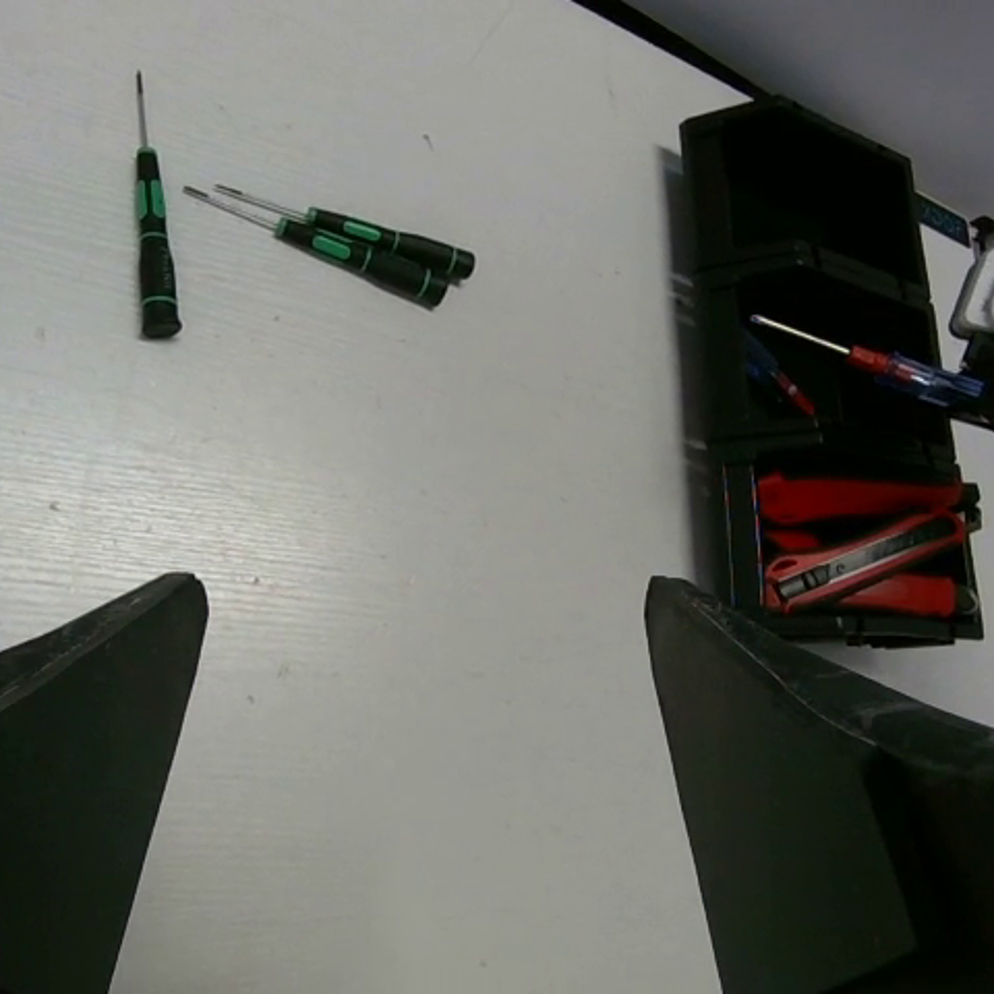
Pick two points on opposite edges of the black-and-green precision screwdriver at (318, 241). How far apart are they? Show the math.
Physical size ≈ 14.6 cm
Endpoints: (185, 186), (443, 294)
Size in the image = √((443 - 185)² + (294 - 186)²) = 280 px
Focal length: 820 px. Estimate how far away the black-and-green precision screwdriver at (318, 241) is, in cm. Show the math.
Depth = focal length · physical size / size in the image = 820 · 14.6 / 280 = 42.8 cm
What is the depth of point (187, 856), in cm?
34.9
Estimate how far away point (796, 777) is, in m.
0.085
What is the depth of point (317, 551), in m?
0.406
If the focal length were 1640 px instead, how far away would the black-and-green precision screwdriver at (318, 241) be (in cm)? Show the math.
Depth = focal length · physical size / size in the image = 1640 · 14.6 / 280 = 85.5 cm
